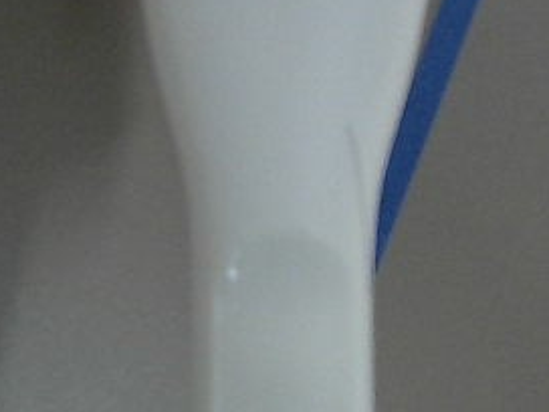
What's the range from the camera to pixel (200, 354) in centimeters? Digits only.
11.2
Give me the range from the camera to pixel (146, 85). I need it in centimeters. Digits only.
22.8
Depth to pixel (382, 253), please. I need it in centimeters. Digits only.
26.3
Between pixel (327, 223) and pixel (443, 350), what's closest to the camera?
pixel (327, 223)
